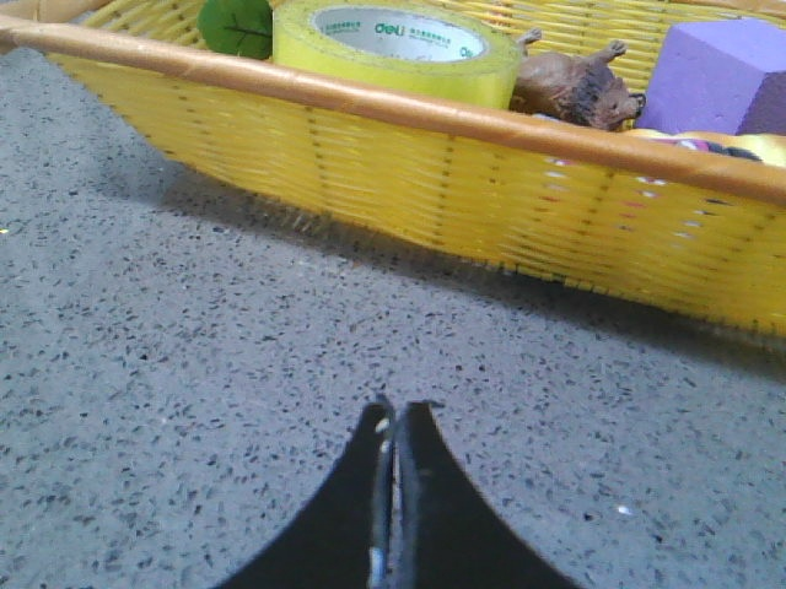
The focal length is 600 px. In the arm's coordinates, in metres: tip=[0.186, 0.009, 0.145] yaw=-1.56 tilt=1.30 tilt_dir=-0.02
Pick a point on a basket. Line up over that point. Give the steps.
Basket: at (669, 227)
Where the gripper would land: (384, 560)
Offset right in the picture ≈ 0.078 m
Offset up in the picture ≈ 0.071 m
Picture right, in the arm's axes = (cos(yaw), sin(yaw)) = (cos(-1.56), sin(-1.56)) = (0.011, -1.000)
Picture up, in the arm's axes = (-sin(yaw), cos(yaw)) = (1.000, 0.011)
Move = offset right × picture right + offset up × picture up = 0.078 × (0.011, -1.000) + 0.071 × (1.000, 0.011) = (0.072, -0.077) m
Goal = tip + move = (0.186, 0.009) + (0.072, -0.077) = (0.258, -0.068) m
Distance to move = √(0.072² + (-0.077)²) = 0.105 m
Already lined up (within 0.02 m)? 0.105 ≥ 0.02, so no
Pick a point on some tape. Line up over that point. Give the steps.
Tape: at (399, 46)
Where the gripper would land: (384, 560)
Offset right in the picture ≈ 0.005 m
Offset up in the picture ≈ 0.242 m
Picture right, in the arm's axes = (cos(yaw), sin(yaw)) = (cos(-1.56), sin(-1.56)) = (0.011, -1.000)
Picture up, in the arm's axes = (-sin(yaw), cos(yaw)) = (1.000, 0.011)
Move = offset right × picture right + offset up × picture up = 0.005 × (0.011, -1.000) + 0.242 × (1.000, 0.011) = (0.242, -0.002) m
Goal = tip + move = (0.186, 0.009) + (0.242, -0.002) = (0.428, 0.007) m
Distance to move = √(0.242² + (-0.002)²) = 0.242 m
Already lined up (within 0.02 m)? 0.242 ≥ 0.02, so no
